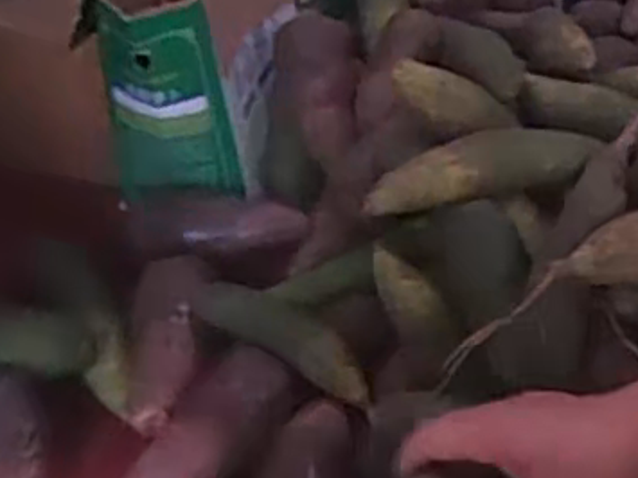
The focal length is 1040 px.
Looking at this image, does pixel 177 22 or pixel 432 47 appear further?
pixel 432 47

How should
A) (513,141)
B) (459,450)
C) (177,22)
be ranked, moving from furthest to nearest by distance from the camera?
(177,22)
(513,141)
(459,450)

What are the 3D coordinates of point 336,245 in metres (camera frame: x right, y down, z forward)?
(0.018, 0.006, 0.990)

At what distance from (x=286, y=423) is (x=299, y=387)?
0.03 metres

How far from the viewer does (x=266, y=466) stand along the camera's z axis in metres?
0.81

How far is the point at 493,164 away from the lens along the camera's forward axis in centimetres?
80.1

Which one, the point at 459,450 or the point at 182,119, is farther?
the point at 182,119

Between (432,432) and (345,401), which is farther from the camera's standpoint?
(345,401)

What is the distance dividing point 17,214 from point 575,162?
0.71 meters

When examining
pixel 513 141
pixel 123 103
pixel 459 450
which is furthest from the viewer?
pixel 123 103

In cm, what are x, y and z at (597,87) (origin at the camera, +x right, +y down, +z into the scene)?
(26.4, -14.4, 95.8)

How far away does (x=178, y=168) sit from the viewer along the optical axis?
1045mm

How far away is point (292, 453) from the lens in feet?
2.67

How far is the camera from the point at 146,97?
0.97m

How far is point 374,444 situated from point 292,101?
473mm

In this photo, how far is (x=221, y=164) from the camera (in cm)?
103.0

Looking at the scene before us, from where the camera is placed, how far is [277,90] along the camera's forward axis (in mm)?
1103

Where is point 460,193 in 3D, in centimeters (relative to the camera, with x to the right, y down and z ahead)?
(11.3, -3.6, 81.9)

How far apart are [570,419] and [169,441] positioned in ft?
1.30

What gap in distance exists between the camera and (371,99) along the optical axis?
3.432 feet

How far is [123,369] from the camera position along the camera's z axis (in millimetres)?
909

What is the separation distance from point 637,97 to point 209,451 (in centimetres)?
50.1
